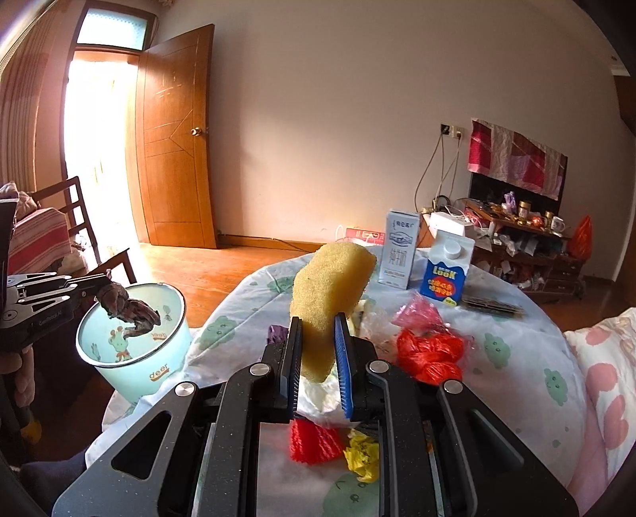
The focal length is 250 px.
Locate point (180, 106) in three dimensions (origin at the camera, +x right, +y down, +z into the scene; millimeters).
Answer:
(-1044, -1201, 1417)

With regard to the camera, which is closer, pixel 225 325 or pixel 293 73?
pixel 225 325

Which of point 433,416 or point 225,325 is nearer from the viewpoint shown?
point 433,416

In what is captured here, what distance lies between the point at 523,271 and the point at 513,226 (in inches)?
16.12

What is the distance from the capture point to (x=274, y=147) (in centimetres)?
163.6

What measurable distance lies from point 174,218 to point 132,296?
5.769 feet

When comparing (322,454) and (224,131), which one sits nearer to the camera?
(322,454)

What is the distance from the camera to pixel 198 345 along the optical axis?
0.27 meters

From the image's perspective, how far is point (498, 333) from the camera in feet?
0.95

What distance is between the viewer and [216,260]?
1787mm

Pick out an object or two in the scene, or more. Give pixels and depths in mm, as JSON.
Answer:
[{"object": "yellow sponge", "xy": [328, 298], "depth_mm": 117}, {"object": "yellow scrap", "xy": [364, 453], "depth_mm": 142}, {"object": "wrapper", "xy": [129, 310], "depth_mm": 214}, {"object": "bin", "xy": [135, 370], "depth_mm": 246}, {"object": "cluttered sideboard", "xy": [525, 235], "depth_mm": 1200}]

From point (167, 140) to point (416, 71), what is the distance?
6.401ft

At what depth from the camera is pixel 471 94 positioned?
1164 millimetres

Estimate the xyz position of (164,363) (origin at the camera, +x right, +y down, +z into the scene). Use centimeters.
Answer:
(-21.9, 14.9, 28.7)

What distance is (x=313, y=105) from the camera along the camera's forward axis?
4.783 feet

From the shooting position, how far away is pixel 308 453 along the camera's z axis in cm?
15.1

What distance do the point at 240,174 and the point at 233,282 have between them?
84.0 centimetres

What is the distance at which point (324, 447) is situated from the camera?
156 millimetres
